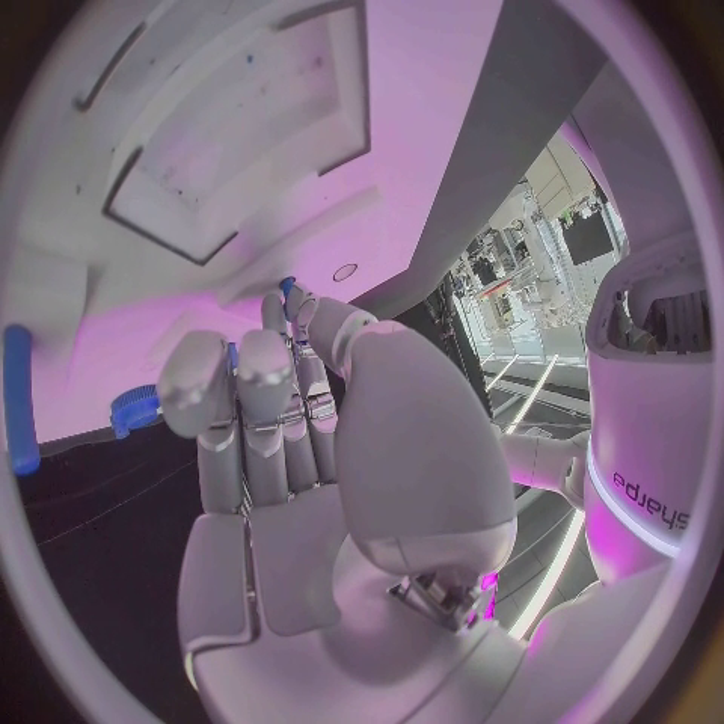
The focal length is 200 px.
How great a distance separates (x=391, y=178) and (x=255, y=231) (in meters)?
0.074

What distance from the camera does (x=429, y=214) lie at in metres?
0.152

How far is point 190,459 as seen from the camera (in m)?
0.629

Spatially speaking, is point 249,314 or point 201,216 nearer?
point 201,216

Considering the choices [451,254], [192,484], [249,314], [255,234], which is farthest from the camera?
[192,484]

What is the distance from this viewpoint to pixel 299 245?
0.341 ft

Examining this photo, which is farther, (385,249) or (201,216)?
(385,249)

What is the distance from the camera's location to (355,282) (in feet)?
0.669

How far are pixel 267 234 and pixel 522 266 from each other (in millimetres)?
3592

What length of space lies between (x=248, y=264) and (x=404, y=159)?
94 mm

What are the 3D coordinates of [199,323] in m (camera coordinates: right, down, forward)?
(-0.103, -0.020, 0.112)

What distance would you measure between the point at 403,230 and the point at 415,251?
7.0 cm

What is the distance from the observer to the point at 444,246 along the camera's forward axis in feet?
0.816

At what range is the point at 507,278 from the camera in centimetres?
250.3

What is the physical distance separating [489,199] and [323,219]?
199mm

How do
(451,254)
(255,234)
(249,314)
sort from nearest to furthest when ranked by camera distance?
(255,234)
(249,314)
(451,254)

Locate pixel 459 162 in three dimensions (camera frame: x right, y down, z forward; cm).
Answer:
(7.0, -10.7, 10.0)

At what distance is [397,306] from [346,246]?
0.384 metres

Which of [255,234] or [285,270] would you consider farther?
[285,270]

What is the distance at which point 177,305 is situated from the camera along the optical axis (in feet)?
0.284

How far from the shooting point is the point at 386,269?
0.218 m

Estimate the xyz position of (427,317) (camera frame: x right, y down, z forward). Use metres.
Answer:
(0.262, -0.125, 0.693)

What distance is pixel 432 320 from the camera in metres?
0.691
